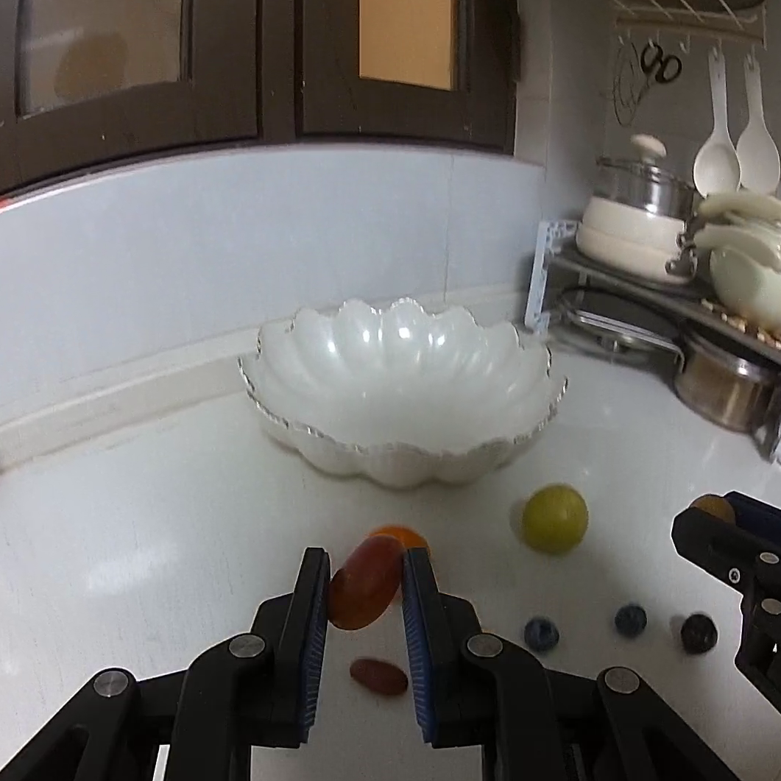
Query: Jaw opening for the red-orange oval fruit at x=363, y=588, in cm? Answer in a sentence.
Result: A gripper closing on the red-orange oval fruit at x=363, y=588 needs an opening of about 1.5 cm.
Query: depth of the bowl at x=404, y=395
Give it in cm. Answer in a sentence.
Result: Relative to the camera, the bowl at x=404, y=395 sits at a depth of 45.7 cm.
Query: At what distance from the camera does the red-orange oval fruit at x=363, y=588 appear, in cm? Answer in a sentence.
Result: The red-orange oval fruit at x=363, y=588 is at a depth of 10.8 cm.
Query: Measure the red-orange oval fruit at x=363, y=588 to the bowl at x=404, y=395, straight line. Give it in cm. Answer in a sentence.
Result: The red-orange oval fruit at x=363, y=588 and the bowl at x=404, y=395 are 36.2 cm apart.
